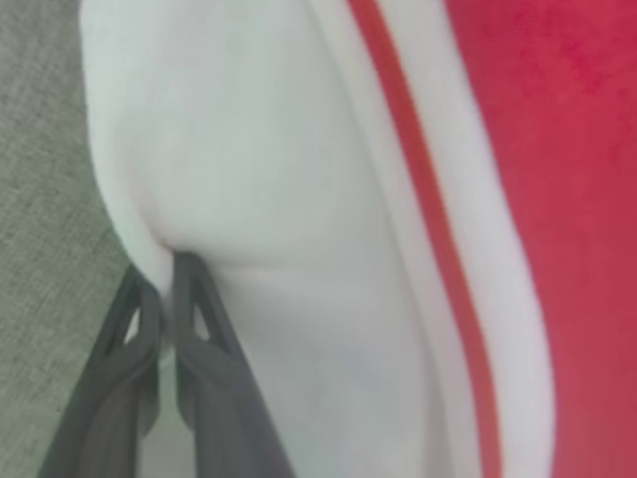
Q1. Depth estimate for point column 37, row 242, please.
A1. 3.2 inches

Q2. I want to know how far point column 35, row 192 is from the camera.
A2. 3.1 inches

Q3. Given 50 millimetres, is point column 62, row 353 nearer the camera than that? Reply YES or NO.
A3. NO

